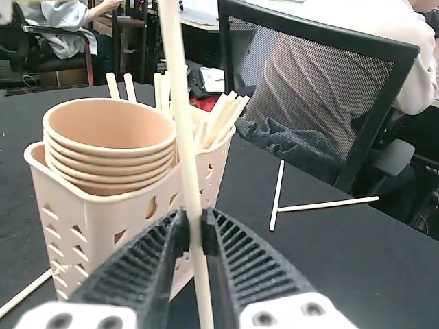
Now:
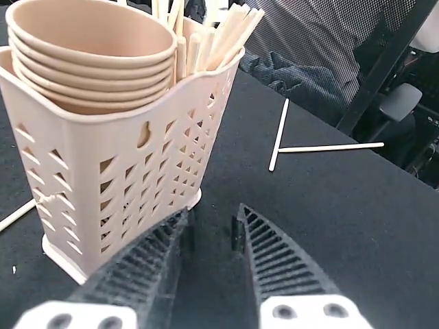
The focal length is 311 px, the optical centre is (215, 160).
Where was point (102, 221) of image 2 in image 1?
hidden
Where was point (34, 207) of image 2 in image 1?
[49, 278]
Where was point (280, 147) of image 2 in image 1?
[278, 206]
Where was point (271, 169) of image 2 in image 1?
[271, 229]
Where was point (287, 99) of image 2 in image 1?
[282, 161]
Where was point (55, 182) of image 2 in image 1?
[73, 254]
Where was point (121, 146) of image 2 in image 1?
[131, 219]
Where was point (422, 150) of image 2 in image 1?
[425, 199]
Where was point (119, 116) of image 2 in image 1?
[131, 194]
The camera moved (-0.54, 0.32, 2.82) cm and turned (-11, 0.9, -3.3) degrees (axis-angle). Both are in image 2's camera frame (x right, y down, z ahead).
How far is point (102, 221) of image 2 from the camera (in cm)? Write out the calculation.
Same point in image 1: hidden, so can't triangulate
Depth by eye ≈ 18.7 cm
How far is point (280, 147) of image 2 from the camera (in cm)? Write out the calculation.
Same point in image 1: (278, 206)
Lens distortion: small
Without the rotation = (278, 206) rotated by (11, -0.9, 3.3) degrees = (271, 149)
Shift in x = 271 - 280 = -9 px, too small to triangulate
Depth by eye ≈ 41.8 cm
